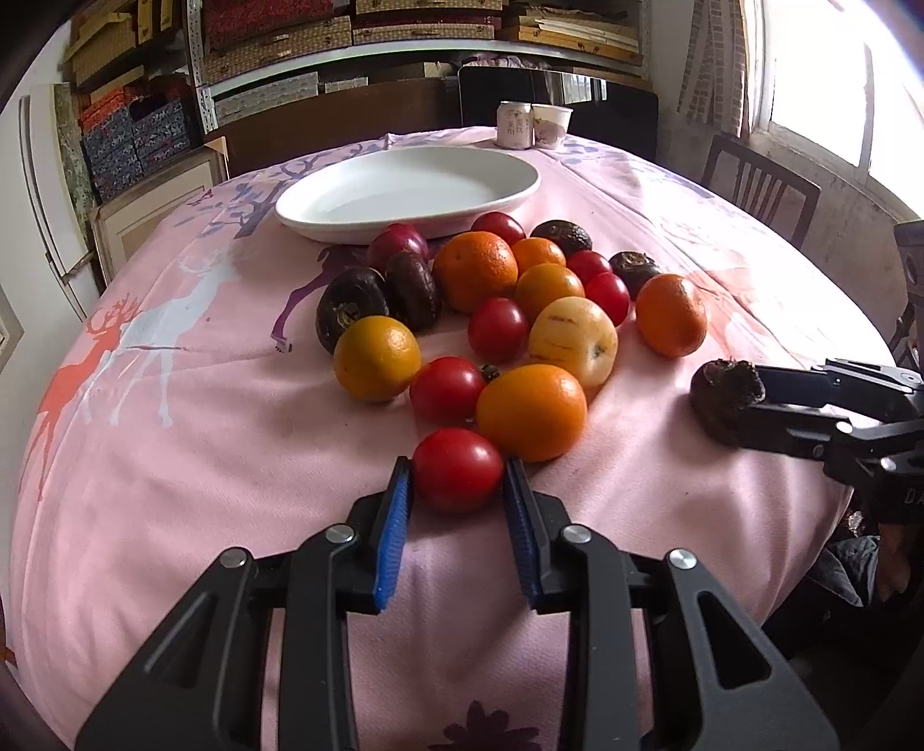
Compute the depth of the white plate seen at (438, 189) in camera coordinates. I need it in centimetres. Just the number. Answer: 34.3
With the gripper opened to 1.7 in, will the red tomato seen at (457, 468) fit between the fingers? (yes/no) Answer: yes
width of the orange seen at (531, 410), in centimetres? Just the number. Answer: 4.1
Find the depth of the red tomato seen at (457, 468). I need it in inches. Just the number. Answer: 4.2
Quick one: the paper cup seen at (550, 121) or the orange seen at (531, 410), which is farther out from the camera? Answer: paper cup
